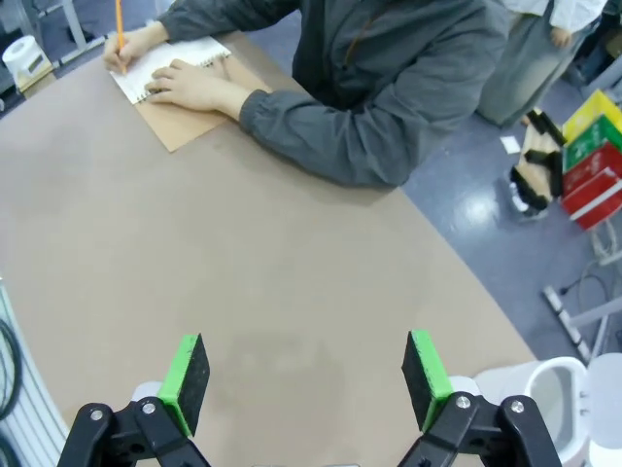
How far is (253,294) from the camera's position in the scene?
44.3 centimetres

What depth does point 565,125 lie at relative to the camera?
82.52 inches

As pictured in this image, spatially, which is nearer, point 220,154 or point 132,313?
point 132,313

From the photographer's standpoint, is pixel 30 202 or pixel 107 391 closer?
pixel 107 391

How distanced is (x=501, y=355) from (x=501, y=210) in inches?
57.85

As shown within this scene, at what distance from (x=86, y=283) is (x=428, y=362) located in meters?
0.459

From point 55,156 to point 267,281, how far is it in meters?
0.423

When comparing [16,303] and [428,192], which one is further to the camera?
[428,192]

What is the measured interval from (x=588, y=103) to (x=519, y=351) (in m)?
2.436

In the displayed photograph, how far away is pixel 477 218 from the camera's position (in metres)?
1.649

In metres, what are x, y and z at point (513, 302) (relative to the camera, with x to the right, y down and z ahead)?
(0.983, 0.304, 1.514)

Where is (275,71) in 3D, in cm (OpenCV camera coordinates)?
(-6.8, -31.0, 59.8)

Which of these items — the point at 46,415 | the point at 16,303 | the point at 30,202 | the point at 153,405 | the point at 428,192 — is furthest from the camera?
the point at 428,192

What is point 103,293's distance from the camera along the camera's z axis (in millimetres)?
410

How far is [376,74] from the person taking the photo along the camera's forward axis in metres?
0.531

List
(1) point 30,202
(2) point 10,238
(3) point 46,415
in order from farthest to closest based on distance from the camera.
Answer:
(1) point 30,202
(2) point 10,238
(3) point 46,415

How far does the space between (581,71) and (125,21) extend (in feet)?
13.463

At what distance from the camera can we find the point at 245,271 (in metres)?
0.453

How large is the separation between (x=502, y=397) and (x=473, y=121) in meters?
1.972

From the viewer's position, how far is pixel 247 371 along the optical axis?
0.406 metres

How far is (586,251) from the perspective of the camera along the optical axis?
67.78 inches

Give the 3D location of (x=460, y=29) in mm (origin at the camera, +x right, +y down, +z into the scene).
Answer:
(206, -293, 401)

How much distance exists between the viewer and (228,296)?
0.437 m
